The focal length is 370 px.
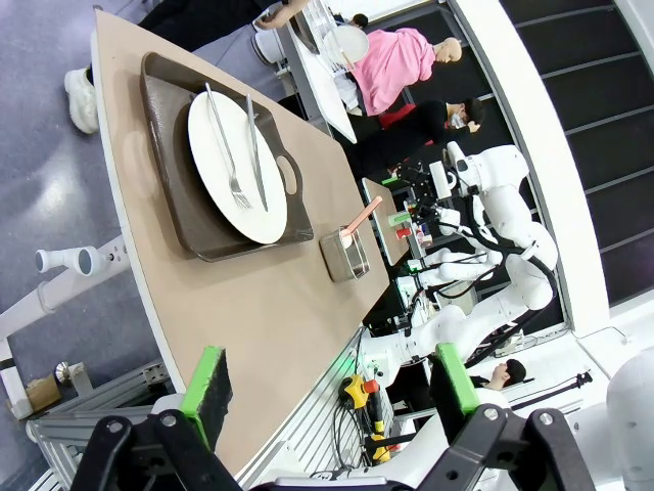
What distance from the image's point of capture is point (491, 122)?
14.373 feet

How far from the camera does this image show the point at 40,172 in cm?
99.6

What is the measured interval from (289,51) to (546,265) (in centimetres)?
125.5

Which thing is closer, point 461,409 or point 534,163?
point 461,409

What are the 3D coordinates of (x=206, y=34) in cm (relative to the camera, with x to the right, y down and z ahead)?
(-47.2, -85.5, 124.3)

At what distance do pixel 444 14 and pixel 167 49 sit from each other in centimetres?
498.4

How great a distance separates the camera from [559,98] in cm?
380.3

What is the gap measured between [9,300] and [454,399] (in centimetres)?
119.6

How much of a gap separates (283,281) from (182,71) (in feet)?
1.201

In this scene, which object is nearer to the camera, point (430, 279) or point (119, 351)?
point (119, 351)

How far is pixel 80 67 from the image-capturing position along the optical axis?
4.039ft

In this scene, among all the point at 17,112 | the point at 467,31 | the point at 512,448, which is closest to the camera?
the point at 512,448

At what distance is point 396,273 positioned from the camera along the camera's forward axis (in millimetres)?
2423

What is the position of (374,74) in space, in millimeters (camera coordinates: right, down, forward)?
(303, -1110, 2143)

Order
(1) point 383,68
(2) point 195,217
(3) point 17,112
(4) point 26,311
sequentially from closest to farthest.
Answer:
(2) point 195,217, (4) point 26,311, (3) point 17,112, (1) point 383,68

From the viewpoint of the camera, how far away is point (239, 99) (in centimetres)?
60.1

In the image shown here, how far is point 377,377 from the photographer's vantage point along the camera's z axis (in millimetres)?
1269

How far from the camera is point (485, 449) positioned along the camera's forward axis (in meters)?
0.086

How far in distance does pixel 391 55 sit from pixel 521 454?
7.764 ft

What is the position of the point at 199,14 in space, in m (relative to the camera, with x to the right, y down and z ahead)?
(-0.483, -0.900, 1.161)

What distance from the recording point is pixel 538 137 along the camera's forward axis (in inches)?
159.27

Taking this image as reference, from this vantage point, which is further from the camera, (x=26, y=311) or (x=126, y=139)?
(x=26, y=311)

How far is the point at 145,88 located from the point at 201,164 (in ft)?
0.406
